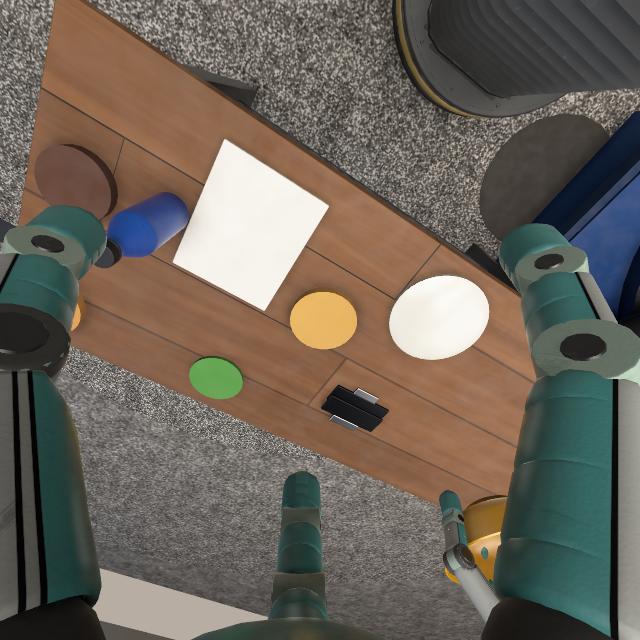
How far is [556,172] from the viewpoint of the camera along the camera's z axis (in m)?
1.20

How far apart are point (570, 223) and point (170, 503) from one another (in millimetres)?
2553

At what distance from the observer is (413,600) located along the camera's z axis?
2.85m

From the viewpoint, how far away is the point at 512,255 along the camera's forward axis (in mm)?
106

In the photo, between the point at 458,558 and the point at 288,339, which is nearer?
the point at 458,558

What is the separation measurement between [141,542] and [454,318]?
292.1cm

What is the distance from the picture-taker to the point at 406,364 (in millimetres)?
639

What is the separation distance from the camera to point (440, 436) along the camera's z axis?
2.399 feet

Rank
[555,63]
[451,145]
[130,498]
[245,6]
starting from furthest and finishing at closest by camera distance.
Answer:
1. [130,498]
2. [451,145]
3. [245,6]
4. [555,63]

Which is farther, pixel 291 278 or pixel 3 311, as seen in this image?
pixel 291 278

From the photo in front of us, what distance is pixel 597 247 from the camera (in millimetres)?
1085

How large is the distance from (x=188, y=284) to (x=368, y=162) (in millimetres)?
878

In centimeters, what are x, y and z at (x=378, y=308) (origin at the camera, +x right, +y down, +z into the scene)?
(9.6, -1.9, 58.2)

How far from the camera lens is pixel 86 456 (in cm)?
205.0

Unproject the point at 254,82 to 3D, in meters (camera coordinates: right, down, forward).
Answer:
(-0.203, -0.736, 1.097)

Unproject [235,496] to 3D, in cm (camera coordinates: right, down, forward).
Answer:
(-52.6, 109.9, 220.3)

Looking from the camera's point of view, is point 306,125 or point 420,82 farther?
point 306,125

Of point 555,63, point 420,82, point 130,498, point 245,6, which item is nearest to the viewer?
point 555,63

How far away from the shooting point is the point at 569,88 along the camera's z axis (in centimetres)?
60.3

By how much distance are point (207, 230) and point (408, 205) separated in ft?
3.08

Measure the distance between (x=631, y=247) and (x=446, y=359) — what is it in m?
0.90

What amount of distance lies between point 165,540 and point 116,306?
2.58 meters

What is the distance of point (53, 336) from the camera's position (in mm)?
68
